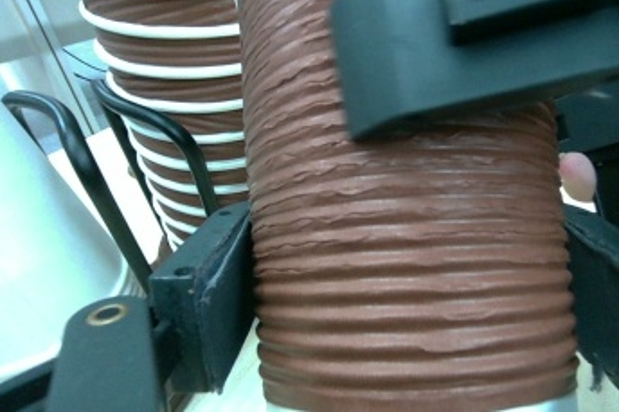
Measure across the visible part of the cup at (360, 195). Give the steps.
Actual span ≈ 5.7 cm
Edge pixels: (253, 203), (558, 183)
Span in the image = √((558 − 253)² + (203 − 183)²) = 306 px
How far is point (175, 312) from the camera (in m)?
0.067
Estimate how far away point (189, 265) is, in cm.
6.9
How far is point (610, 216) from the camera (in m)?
0.127
